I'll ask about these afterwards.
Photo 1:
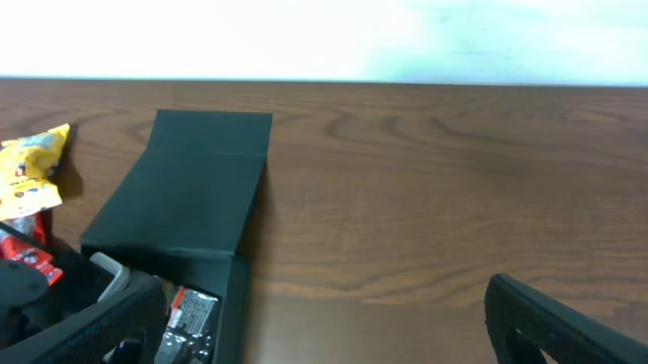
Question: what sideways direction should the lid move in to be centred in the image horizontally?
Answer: right

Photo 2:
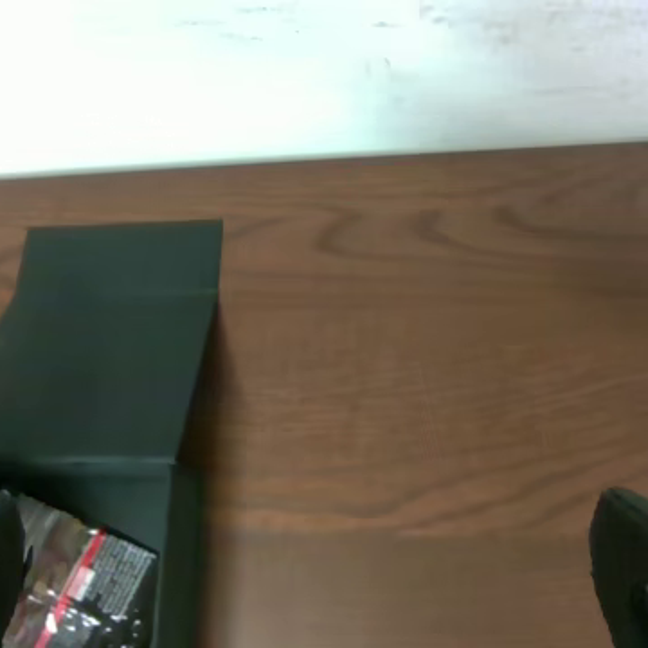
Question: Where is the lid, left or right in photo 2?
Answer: left

